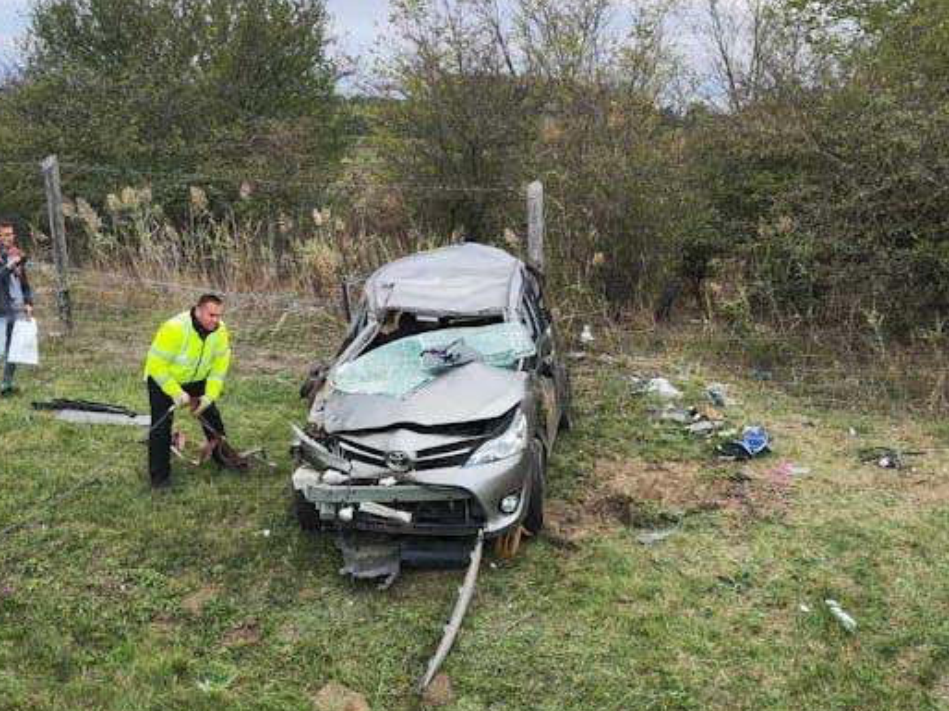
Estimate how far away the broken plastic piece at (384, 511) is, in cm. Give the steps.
Endpoints: (357, 504), (412, 520)
True size ~ 30.1 cm
Apparent size = sqrt((412 - 357)**2 + (520 - 504)**2) = 57 px
Focal length ~ 890 px
Depth = focal length * true size / apparent size = 890 * 30.1 / 57 = 470.0 cm
